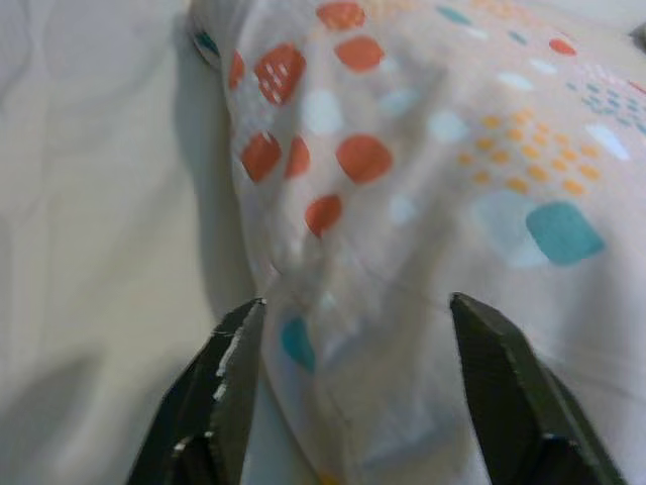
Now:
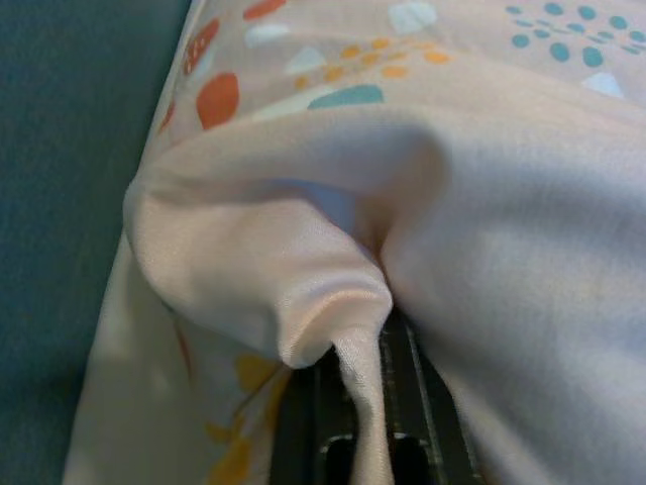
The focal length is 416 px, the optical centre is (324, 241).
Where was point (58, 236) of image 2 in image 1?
out of view
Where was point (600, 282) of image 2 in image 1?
out of view
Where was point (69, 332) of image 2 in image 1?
out of view
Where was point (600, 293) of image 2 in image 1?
out of view
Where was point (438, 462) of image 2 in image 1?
out of view
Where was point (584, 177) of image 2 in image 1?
out of view
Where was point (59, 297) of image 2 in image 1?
out of view
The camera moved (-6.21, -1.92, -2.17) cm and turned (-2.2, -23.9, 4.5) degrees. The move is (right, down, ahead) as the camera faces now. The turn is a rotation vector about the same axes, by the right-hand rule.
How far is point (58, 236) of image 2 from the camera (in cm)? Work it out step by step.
Same point in image 1: out of view, so can't triangulate
Estimated depth ≈ 26.8 cm
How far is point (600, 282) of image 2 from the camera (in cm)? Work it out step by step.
Same point in image 1: out of view, so can't triangulate
Estimated depth ≈ 6.5 cm
